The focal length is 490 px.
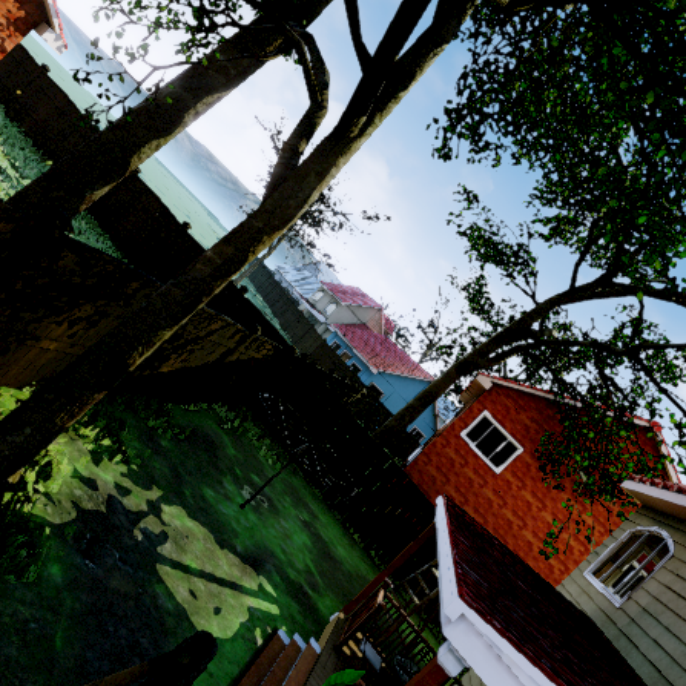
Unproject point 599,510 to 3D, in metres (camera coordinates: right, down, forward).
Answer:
(9.42, 6.10, 18.15)

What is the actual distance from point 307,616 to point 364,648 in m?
1.77

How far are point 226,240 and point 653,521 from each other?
391 inches

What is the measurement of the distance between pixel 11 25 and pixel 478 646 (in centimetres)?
1470

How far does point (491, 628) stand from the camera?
3.78m

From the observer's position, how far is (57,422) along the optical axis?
16.8 feet

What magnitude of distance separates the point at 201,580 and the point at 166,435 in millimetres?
3276

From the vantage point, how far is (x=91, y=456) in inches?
285

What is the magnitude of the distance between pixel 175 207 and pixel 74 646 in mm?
56774

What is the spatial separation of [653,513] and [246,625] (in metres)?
8.27

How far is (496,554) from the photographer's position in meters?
7.25

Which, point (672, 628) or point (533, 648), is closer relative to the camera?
point (533, 648)

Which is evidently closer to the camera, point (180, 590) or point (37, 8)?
point (180, 590)

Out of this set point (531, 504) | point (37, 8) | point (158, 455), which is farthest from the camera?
point (531, 504)

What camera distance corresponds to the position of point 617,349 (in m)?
12.9

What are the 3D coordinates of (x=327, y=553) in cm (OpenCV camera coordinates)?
(-36, 501, 1196)

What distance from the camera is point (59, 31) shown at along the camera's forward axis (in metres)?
11.5

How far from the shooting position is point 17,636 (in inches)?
174

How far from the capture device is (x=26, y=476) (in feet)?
19.0

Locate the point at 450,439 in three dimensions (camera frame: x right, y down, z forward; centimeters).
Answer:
(425, 377, 1947)

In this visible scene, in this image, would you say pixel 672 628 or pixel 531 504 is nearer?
pixel 672 628

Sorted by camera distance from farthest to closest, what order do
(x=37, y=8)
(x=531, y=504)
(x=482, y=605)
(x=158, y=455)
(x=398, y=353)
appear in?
(x=398, y=353) → (x=531, y=504) → (x=37, y=8) → (x=158, y=455) → (x=482, y=605)

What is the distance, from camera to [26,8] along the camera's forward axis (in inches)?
431
